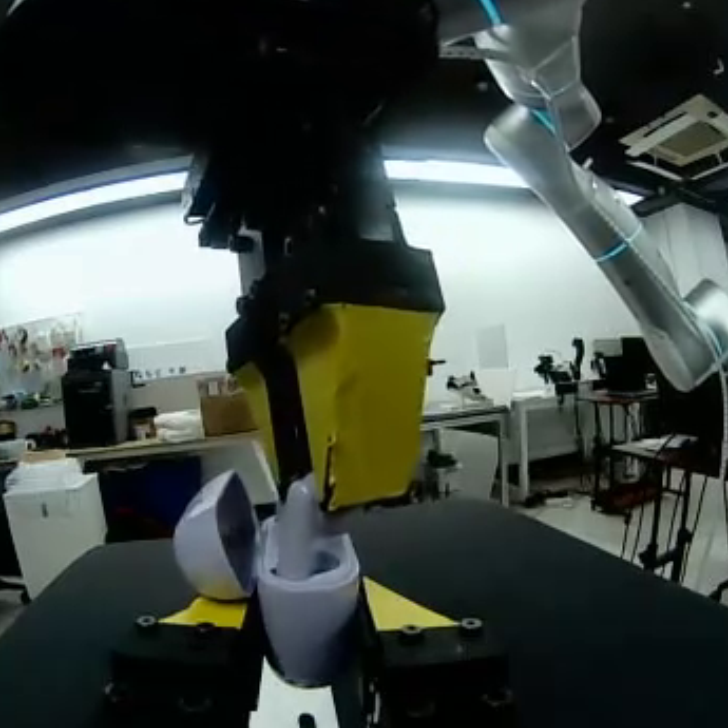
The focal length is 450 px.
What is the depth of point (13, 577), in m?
2.084
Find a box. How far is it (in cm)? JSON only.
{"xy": [226, 412], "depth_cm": 245.9}
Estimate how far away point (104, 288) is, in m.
2.983
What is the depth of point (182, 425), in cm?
254.0
